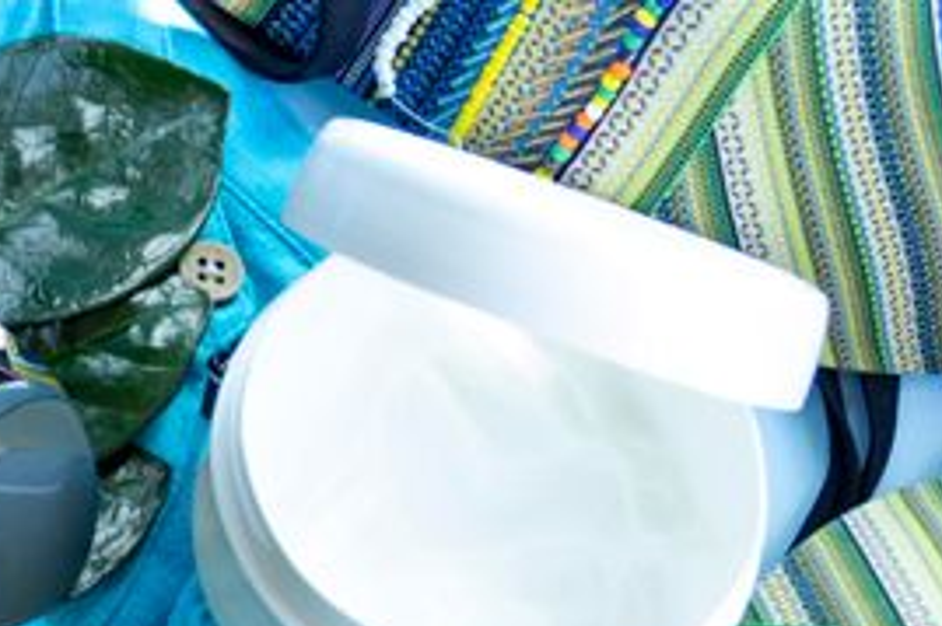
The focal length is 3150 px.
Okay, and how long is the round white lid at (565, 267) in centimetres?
8.4 cm
